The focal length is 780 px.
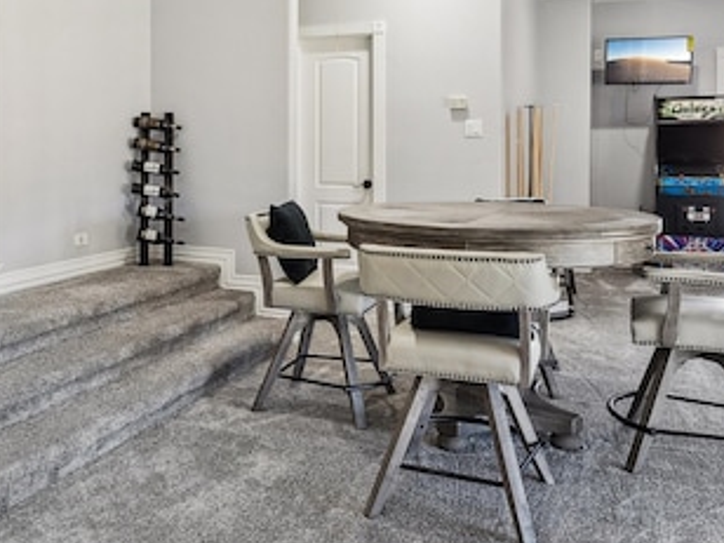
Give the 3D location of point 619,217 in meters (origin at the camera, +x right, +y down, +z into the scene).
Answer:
(1.03, -0.23, 3.31)

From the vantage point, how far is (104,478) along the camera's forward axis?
113 inches

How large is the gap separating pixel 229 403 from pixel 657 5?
6.61 m

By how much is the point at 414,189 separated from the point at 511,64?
1.29m

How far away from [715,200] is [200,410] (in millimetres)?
5844

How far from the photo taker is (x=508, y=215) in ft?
11.1

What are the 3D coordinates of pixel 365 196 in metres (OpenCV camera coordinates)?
(0.01, -0.58, 5.97)

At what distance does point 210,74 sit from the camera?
505cm

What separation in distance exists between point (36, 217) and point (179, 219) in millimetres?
1060

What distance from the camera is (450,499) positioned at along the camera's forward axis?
2806mm

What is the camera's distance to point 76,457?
291 centimetres

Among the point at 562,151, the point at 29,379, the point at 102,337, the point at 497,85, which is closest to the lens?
the point at 29,379

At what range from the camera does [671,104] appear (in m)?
7.90

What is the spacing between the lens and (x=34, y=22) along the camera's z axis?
4126 mm

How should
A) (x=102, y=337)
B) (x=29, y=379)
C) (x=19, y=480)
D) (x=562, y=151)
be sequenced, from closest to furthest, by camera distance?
(x=19, y=480), (x=29, y=379), (x=102, y=337), (x=562, y=151)

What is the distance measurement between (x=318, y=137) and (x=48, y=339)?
3019 millimetres

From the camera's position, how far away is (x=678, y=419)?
3674mm

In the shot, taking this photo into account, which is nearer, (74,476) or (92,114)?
(74,476)

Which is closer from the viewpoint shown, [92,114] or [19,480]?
[19,480]

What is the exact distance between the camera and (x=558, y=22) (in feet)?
25.9

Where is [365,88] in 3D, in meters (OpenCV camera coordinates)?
(0.02, -1.42, 5.96)

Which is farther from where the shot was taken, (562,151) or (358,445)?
(562,151)

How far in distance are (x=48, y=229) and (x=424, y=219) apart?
2.44 m
